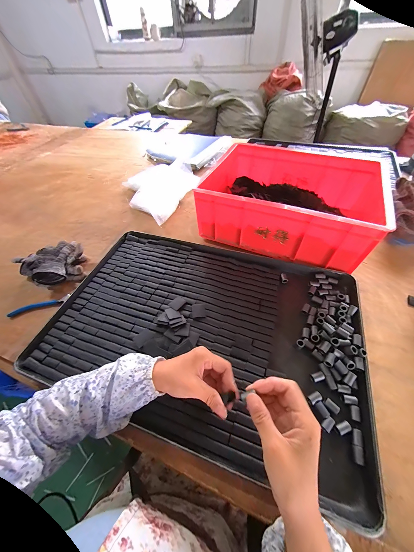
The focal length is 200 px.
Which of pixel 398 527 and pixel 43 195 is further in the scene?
pixel 43 195

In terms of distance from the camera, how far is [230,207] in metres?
0.464

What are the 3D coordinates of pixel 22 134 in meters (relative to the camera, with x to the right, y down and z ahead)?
(-1.089, -0.836, 1.187)

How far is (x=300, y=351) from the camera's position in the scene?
37.1cm

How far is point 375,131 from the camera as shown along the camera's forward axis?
166.7cm

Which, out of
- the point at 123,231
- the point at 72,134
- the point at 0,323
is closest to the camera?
the point at 0,323

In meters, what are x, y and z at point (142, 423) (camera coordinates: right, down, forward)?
(-0.100, 0.227, 0.311)

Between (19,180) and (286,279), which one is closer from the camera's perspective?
(286,279)

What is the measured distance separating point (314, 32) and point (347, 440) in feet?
6.760

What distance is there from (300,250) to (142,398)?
42.5cm

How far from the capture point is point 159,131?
131.7cm

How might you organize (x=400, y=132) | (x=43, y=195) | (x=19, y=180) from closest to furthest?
(x=43, y=195)
(x=19, y=180)
(x=400, y=132)

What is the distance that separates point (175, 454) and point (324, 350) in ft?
0.958

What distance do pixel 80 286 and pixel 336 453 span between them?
1.857 ft

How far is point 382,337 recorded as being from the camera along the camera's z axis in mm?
384

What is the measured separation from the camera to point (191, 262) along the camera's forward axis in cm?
50.8

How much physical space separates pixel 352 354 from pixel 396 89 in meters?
2.700

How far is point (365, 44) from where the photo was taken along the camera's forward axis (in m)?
1.622

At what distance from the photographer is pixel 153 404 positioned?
319mm

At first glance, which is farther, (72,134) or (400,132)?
(400,132)

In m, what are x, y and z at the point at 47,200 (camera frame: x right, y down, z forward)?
(-0.591, -0.280, 0.745)

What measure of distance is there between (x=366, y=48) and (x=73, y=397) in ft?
9.369

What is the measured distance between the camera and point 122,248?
54.8 cm
